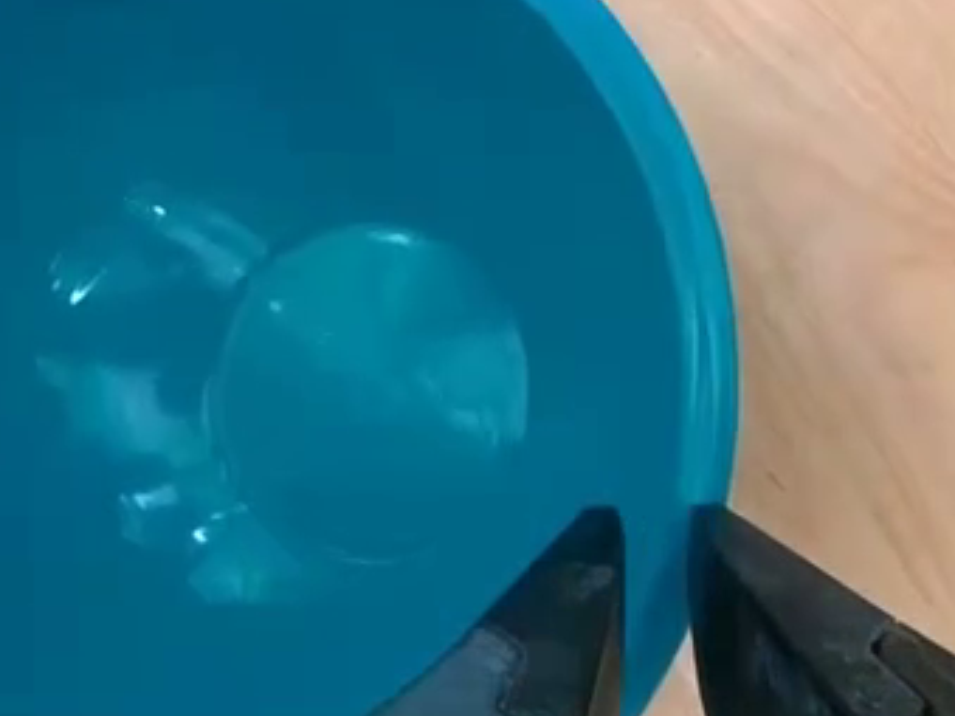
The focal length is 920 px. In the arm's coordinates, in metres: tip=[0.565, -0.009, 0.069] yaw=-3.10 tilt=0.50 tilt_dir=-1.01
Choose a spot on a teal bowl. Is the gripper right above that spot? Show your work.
Teal bowl: pixel (246, 291)
Where the gripper would land: (666, 560)
Error right in the image ≈ -0.088 m
Error up in the image ≈ 0.046 m
Image right, in the arm's axes = (cos(yaw), sin(yaw)) = (cos(-3.10), sin(-3.10)) = (-0.999, -0.042)
Image up, in the arm's axes = (-sin(yaw), cos(yaw)) = (0.042, -0.999)
Move = error right × image right + error up × image up = -0.088 × (-0.999, -0.042) + 0.046 × (0.042, -0.999) = (0.090, -0.042) m
Target = tip + move = (0.565, -0.009) + (0.090, -0.042) = (0.655, -0.051) m
Length of the move = √(0.090² + (-0.042)²) = 0.099 m
Lined up (within 0.02 m)? 0.099 ≥ 0.02, so no
